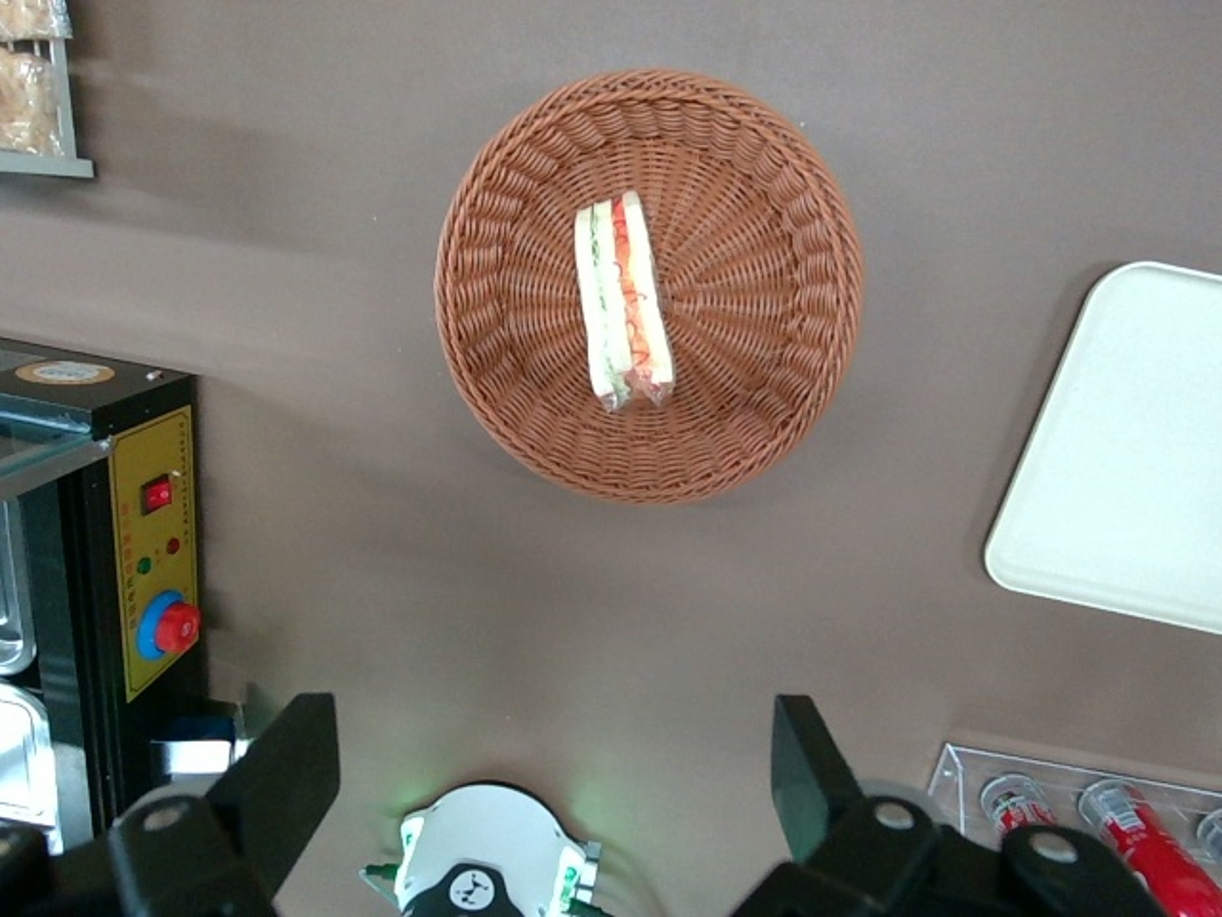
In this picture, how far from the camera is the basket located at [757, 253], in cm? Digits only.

53.6

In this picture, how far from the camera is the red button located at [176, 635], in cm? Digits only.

61.5

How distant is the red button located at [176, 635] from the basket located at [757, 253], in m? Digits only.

0.560

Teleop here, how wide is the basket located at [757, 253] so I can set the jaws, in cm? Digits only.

29.2

